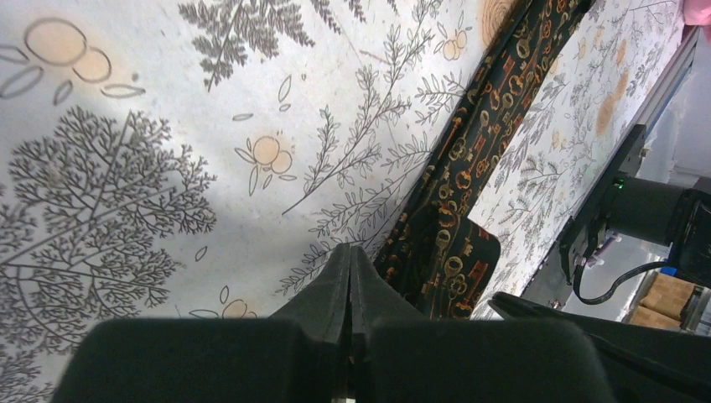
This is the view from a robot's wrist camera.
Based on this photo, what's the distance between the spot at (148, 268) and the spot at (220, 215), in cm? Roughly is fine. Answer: About 3 cm
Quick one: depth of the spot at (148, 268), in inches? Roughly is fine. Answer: About 4 in
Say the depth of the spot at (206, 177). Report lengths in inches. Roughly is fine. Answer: About 4 in
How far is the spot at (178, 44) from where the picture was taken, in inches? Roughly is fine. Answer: About 4 in
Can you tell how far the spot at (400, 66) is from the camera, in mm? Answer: About 155 mm
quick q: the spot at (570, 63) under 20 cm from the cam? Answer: No
